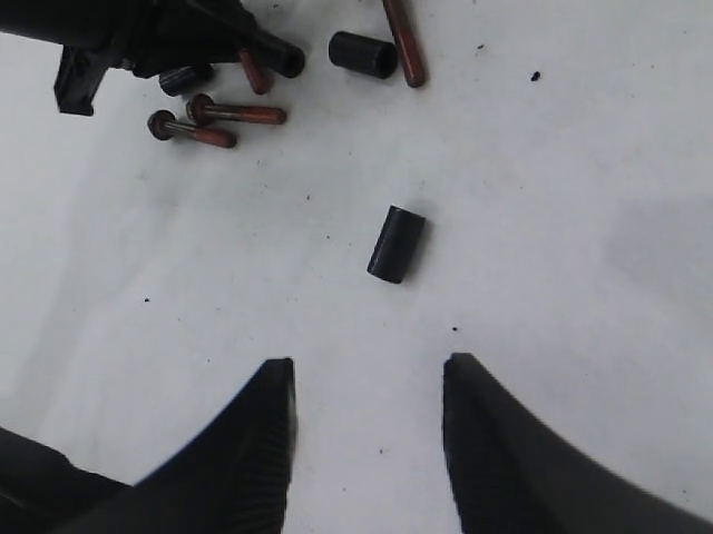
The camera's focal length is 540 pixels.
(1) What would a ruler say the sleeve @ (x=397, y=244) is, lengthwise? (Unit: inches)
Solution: I make the sleeve @ (x=397, y=244) about 1.3 inches.
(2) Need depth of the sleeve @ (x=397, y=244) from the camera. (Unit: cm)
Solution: Its depth is about 25.4 centimeters.
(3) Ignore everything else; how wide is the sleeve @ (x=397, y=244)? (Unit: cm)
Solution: Approximately 1.9 centimeters.
